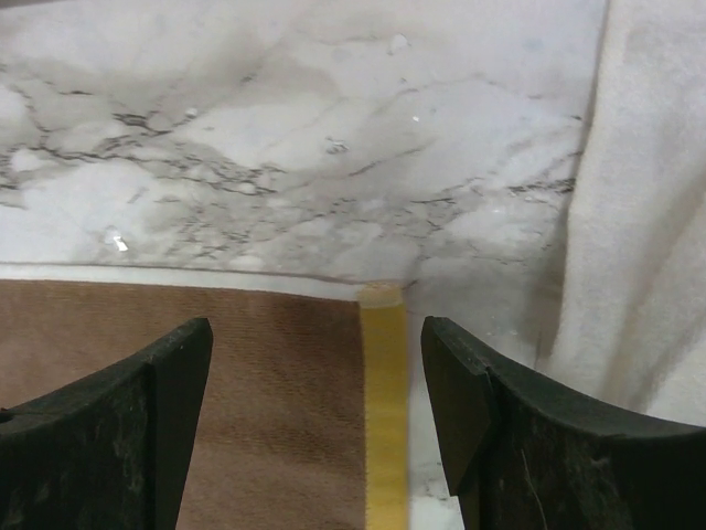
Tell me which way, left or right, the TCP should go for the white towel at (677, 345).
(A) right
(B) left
A
